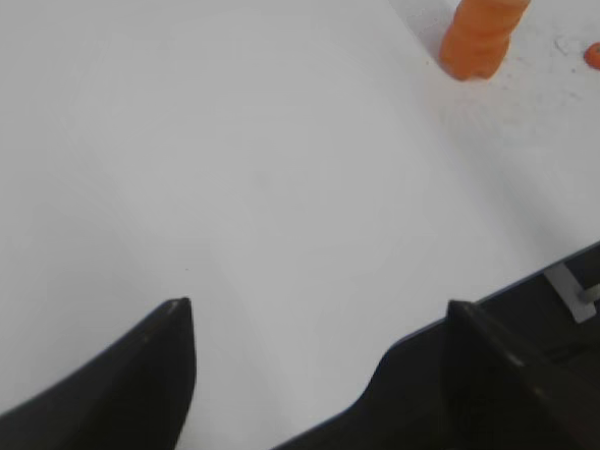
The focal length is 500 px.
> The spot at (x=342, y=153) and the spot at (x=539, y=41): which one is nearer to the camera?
the spot at (x=342, y=153)
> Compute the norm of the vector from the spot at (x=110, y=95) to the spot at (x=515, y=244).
14.7in
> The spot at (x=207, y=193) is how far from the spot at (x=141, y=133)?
3.4in
